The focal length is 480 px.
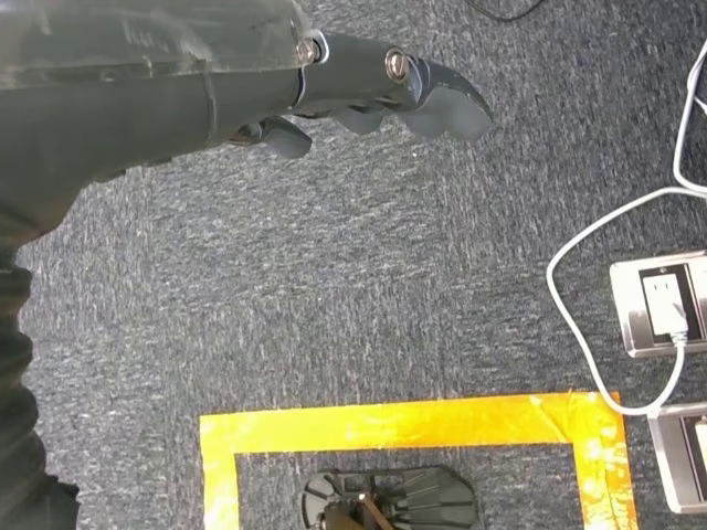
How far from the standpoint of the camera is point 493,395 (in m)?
0.60

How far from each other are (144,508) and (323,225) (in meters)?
0.54

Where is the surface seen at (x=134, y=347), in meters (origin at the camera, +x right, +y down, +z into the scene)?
(-0.369, 0.139, 0.818)

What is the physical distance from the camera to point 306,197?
0.73 metres

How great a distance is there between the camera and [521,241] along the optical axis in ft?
2.00

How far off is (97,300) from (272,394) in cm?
38.3

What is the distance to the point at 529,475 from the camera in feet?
1.88

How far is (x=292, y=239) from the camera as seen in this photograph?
2.397 ft

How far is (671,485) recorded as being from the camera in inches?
20.45

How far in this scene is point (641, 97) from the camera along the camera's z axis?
0.58 metres

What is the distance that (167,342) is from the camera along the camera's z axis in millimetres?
795

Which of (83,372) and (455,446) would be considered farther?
(83,372)

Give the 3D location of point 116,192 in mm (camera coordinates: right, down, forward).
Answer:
(-423, -130, 866)

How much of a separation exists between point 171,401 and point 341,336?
1.035ft

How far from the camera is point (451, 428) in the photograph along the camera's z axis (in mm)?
613

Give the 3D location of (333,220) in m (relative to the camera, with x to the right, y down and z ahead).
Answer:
(-0.029, -0.066, 0.709)

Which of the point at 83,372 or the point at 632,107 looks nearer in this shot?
the point at 632,107

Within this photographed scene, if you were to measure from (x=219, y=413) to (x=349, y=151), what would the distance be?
0.45 metres

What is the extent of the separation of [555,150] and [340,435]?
1.579ft

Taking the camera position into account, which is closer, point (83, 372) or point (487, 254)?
point (487, 254)

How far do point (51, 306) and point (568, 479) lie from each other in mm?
897
